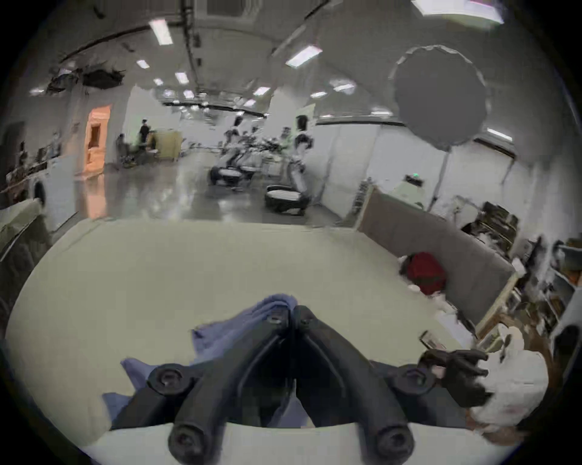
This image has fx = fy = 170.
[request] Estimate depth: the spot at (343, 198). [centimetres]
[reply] 298.0 cm
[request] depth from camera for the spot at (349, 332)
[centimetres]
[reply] 45.0 cm
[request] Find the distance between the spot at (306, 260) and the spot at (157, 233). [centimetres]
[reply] 72.6 cm
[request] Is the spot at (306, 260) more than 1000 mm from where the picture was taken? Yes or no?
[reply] No
